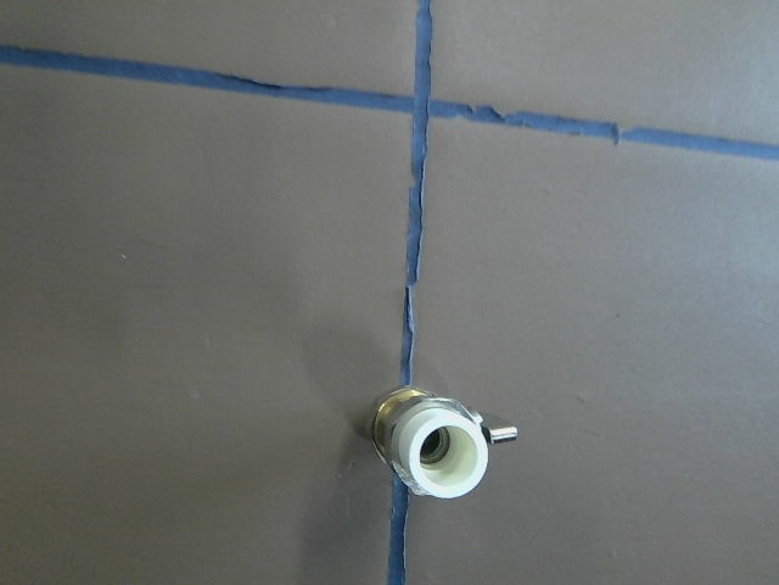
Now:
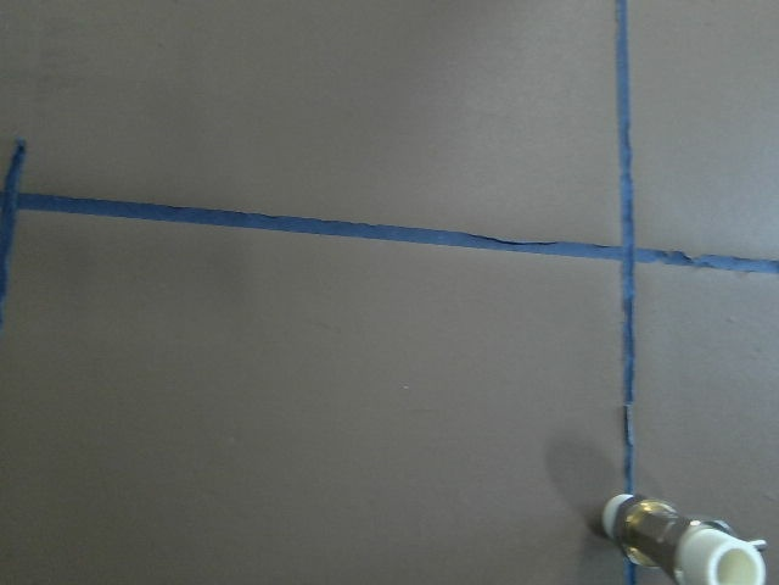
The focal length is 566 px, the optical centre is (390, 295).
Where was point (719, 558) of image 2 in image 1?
[425, 435]
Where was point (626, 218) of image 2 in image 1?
[421, 64]
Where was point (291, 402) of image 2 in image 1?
out of view
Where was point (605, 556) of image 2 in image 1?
[371, 463]
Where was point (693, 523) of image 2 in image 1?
[423, 403]
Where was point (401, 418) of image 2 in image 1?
[116, 292]
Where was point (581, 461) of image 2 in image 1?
[347, 349]
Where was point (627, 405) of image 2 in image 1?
[410, 286]
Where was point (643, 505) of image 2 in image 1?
[399, 395]
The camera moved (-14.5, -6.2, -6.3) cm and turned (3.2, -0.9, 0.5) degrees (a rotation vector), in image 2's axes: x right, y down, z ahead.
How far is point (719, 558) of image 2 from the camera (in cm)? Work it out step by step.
Match in image 1: (425, 435)
Lens distortion: small
Corrected for the turn = (425, 435) rotated by (-3.2, 0.9, -0.5) degrees = (436, 469)
Parallax in x = 436 - 719 = -283 px
Pixels from centre = 436 - 390 = 46 px
Depth = (focal length × move right - pixels from centre × move ahead) / parallax = (566 × (-14.5) - 46 × (-6.3)) / (-283) = (-8207 - (-289.8)) / (-283) = -7917.2 / (-283) = 28.0 cm
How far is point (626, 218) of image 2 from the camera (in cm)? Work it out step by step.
Match in image 1: (421, 64)
Lens distortion: small
Corrected for the turn = (421, 64) rotated by (-3.2, 0.9, -0.5) degrees = (427, 100)
Parallax in x = 427 - 626 = -199 px
Pixels from centre = 427 - 390 = 37 px
Depth = (focal length × move right - pixels from centre × move ahead) / parallax = (566 × (-14.5) - 37 × (-6.3)) / (-199) = (-8207 - (-233.1)) / (-199) = -7973.9 / (-199) = 40.1 cm
